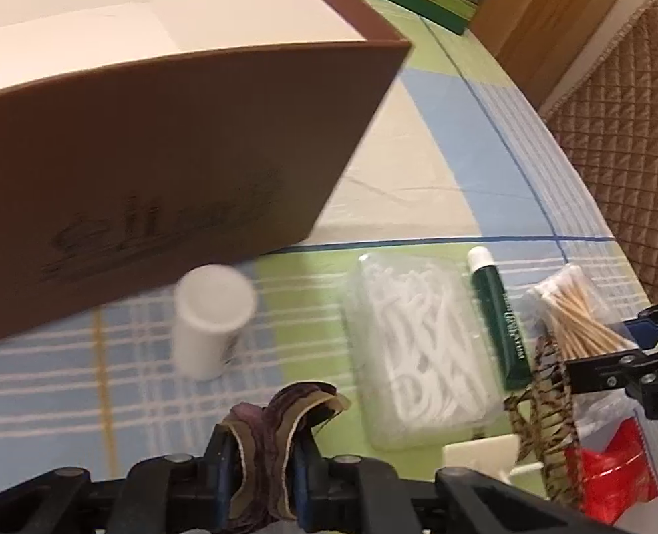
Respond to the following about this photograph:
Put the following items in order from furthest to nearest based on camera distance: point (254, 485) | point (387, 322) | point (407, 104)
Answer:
point (407, 104) > point (387, 322) > point (254, 485)

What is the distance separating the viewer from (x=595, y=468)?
20.9 cm

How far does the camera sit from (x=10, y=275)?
0.461ft

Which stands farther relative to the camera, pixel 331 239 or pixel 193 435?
pixel 331 239

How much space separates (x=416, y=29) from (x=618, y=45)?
0.518m

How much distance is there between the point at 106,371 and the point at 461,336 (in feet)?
0.514

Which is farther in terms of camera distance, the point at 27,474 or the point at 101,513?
the point at 27,474

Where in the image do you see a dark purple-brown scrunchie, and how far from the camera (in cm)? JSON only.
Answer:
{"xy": [282, 419], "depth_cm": 12.8}

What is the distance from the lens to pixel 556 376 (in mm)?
236

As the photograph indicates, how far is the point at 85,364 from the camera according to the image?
180 millimetres

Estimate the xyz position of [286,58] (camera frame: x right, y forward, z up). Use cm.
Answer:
(-1.1, 13.5, 6.0)

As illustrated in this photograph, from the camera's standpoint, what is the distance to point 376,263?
227mm

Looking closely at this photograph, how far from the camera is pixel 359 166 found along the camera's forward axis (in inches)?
11.81

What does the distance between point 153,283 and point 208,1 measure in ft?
0.573

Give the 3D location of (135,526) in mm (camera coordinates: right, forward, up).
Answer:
(-29, 66, -40)

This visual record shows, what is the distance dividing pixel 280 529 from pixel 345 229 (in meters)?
0.157

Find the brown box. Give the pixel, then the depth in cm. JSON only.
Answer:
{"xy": [41, 172], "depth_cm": 11.5}

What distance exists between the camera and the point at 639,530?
8.80 inches

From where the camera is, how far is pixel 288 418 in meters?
0.127
